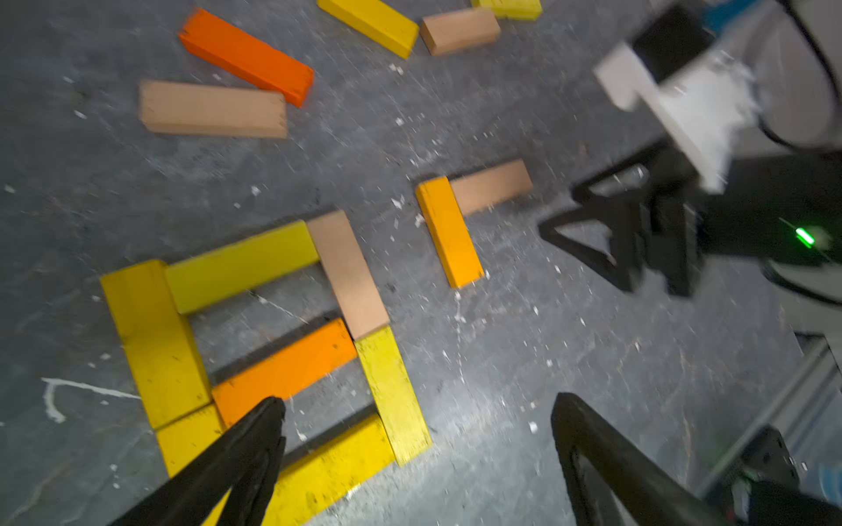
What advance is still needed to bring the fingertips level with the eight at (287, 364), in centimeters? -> around 8.1 cm
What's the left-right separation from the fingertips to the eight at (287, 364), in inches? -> left by 3.5 in
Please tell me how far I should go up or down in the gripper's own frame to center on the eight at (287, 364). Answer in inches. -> down by 2.5 in
